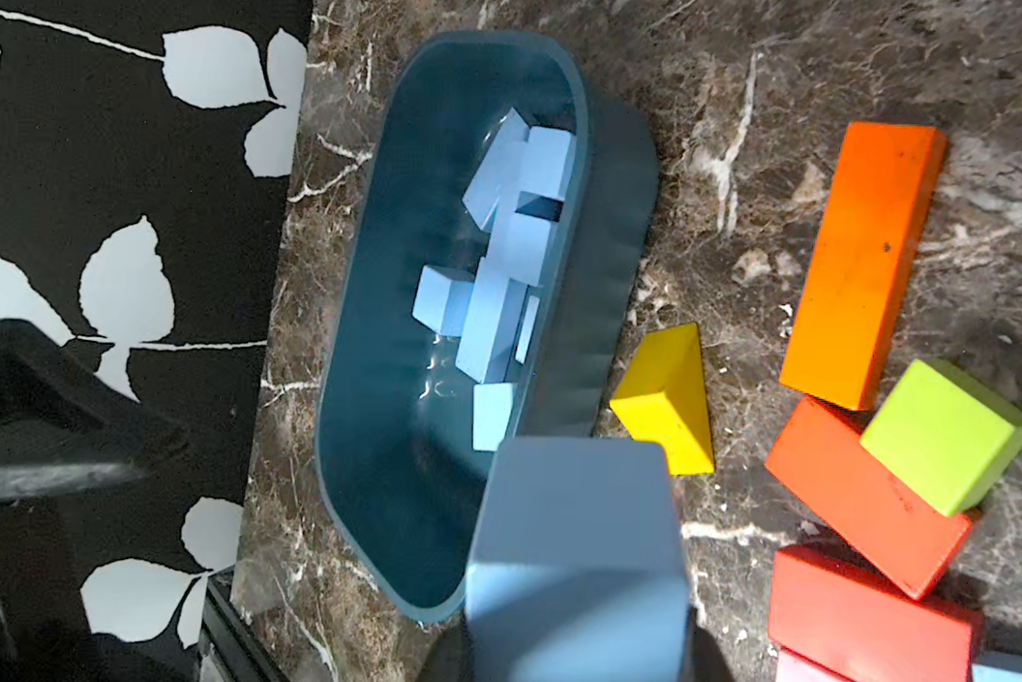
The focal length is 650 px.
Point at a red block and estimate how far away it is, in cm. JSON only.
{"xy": [909, 541], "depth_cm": 19.9}
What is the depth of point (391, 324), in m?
0.385
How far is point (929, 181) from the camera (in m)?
0.213
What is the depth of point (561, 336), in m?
0.263
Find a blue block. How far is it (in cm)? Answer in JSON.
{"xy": [580, 617], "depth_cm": 8.9}
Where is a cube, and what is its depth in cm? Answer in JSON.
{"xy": [947, 436], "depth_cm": 18.2}
